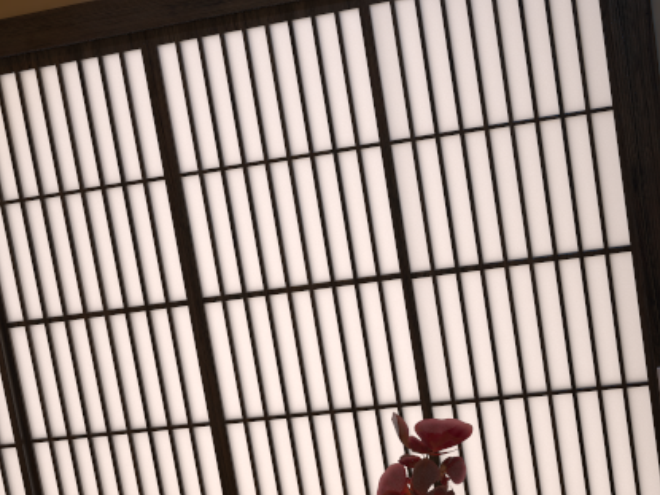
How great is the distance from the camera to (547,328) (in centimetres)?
569

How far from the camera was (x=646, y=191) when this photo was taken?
3.78 metres

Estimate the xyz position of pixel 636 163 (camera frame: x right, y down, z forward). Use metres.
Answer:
(0.82, -0.22, 3.78)

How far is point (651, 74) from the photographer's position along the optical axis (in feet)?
12.3

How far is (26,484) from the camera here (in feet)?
14.6

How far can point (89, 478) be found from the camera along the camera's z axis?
6726mm

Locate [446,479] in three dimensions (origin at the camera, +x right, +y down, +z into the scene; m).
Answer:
(0.13, 0.25, 1.53)

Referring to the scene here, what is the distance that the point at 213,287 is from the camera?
20.9ft

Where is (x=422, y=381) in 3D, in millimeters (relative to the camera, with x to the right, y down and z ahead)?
(266, 386, 4051)

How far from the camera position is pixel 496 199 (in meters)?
3.92

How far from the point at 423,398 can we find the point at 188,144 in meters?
2.66

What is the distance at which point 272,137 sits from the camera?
6.22 meters

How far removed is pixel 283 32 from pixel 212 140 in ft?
1.91

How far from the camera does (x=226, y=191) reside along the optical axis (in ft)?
13.7
